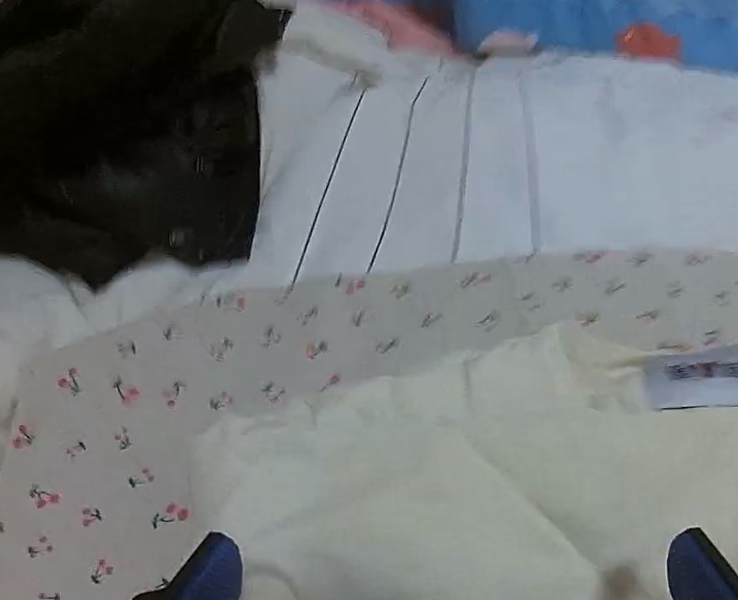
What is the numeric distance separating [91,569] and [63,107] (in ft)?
0.94

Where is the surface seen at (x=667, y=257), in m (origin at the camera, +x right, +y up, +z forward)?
(0.204, 0.036, 0.318)

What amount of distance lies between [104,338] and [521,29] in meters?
0.58

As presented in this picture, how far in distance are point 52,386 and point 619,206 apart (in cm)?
40.8

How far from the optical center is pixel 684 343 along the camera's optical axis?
0.26 m

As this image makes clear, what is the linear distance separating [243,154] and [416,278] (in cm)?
19.4

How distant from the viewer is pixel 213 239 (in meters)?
0.38

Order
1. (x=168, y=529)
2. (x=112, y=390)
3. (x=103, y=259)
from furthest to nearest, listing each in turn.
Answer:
(x=103, y=259), (x=112, y=390), (x=168, y=529)

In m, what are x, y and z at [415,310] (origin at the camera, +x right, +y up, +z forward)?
(0.028, -0.006, 0.311)

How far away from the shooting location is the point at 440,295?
1.046 ft

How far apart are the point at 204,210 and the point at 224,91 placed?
0.398 ft

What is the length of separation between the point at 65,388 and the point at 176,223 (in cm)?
14.7

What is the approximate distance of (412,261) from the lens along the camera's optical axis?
0.35 meters

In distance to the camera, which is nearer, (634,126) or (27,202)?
(27,202)

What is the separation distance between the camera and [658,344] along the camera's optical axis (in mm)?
258

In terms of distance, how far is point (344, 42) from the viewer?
585mm

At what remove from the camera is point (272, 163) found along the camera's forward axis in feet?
1.44

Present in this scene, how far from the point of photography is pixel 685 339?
0.26 meters

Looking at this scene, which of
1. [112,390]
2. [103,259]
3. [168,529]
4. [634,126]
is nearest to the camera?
[168,529]

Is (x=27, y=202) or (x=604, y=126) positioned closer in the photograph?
(x=27, y=202)

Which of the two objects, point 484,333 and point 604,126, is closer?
point 484,333

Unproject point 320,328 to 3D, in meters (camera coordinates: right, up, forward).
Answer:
(-0.029, -0.017, 0.309)

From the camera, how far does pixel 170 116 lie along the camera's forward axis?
381mm
